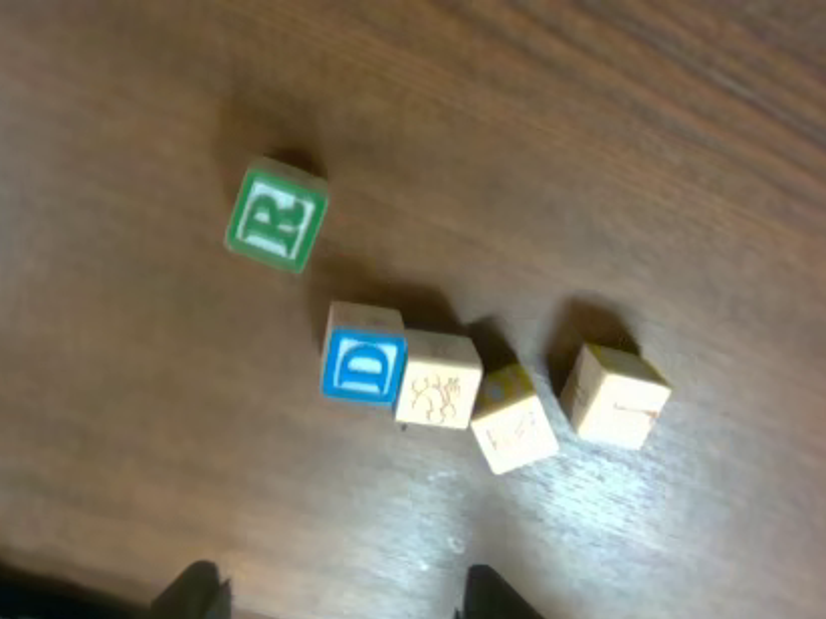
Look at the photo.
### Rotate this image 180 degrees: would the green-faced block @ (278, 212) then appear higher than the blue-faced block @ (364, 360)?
No

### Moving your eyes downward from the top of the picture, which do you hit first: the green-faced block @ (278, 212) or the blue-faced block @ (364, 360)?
The green-faced block

